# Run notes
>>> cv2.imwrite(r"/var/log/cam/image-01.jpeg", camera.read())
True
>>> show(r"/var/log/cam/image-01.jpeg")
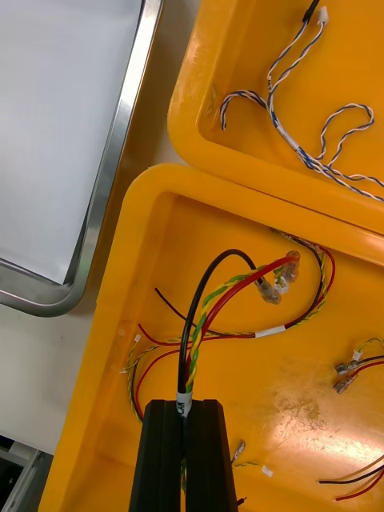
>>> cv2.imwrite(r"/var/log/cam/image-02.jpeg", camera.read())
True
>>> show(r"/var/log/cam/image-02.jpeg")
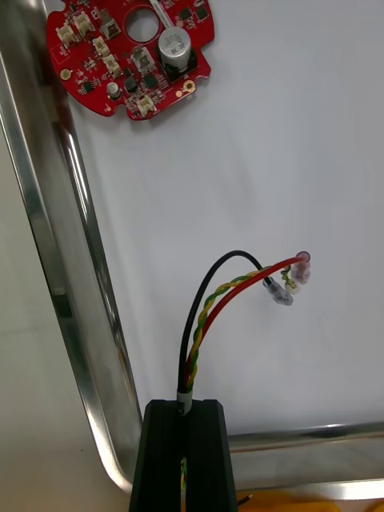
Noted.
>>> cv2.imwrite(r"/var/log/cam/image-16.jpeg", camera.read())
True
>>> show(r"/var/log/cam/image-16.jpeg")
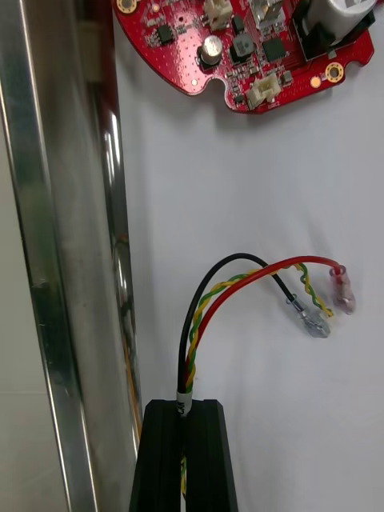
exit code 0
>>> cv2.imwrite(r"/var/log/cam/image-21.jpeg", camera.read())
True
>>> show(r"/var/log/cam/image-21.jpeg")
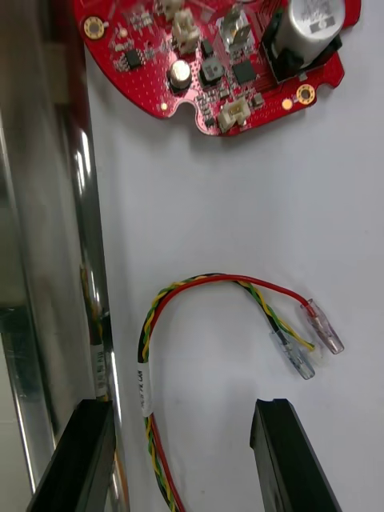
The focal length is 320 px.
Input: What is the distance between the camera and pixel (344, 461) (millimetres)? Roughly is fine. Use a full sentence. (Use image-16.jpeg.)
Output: Looking through the camera, pixel (344, 461) is about 135 mm away.
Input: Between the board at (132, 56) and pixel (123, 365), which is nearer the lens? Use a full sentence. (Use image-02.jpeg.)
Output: Of pixel (123, 365) and the board at (132, 56), nearest the camera position is the board at (132, 56).
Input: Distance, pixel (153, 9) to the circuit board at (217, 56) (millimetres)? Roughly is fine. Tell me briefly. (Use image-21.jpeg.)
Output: Straight-line distance, pixel (153, 9) to the circuit board at (217, 56): 23 mm.
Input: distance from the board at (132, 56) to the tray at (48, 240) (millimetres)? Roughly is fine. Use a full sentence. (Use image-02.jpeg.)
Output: The straight-line distance between the board at (132, 56) and the tray at (48, 240) is 110 mm.
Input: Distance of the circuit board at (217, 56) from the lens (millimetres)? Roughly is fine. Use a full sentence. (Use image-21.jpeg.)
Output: The circuit board at (217, 56) sits 96 mm from the camera.
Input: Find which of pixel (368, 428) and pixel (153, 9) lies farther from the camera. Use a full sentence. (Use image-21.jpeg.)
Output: Of pixel (368, 428) and pixel (153, 9), the more distant from the viewpoint is pixel (368, 428).
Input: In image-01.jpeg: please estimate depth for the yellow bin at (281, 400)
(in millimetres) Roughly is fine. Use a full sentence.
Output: Looking through the camera, the yellow bin at (281, 400) is about 268 mm away.
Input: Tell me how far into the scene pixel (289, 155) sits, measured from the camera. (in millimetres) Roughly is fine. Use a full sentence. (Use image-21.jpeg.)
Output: From the lens, pixel (289, 155) is about 110 mm away.
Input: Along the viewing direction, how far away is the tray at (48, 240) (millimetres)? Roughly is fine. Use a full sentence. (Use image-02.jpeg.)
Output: Measured from the camera, the tray at (48, 240) is 172 mm away.
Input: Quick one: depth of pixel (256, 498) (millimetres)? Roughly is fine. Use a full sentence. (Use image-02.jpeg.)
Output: The distance between the camera and pixel (256, 498) comes out to 176 mm.
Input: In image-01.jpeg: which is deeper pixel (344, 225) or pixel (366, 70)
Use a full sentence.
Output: Of pixel (344, 225) and pixel (366, 70), the more distant from the viewpoint is pixel (366, 70).
